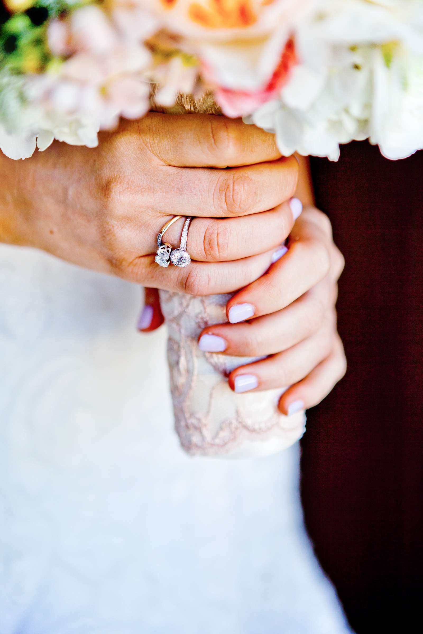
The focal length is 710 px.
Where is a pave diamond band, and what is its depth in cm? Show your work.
Pixel: (182, 251)
Opposite edges: (179, 265), (188, 216)
Size in pixels = √((188 - 179)² + (265 - 216)²) = 50 px
Actual size ≈ 2.2 cm
Distance from the camera = focal length · actual size / size in pixels = 710 · 2.2 / 50 = 31.2 cm
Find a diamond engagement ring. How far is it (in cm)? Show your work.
Pixel: (165, 246)
Opposite edges: (160, 265), (174, 215)
Size in pixels = √((174 - 160)² + (265 - 215)²) = 52 px
Actual size ≈ 2.3 cm
Distance from the camera = focal length · actual size / size in pixels = 710 · 2.3 / 52 = 31.4 cm
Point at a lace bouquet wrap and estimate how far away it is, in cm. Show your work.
Pixel: (210, 370)
Opposite edges: (157, 104), (233, 456)
Size in pixels = √((233 - 157)² + (456 - 104)²) = 360 px
Actual size ≈ 18.1 cm
Distance from the camera = focal length · actual size / size in pixels = 710 · 18.1 / 360 = 35.7 cm
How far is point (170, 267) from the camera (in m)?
0.322
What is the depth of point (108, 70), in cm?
21.8
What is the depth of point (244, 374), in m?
0.343
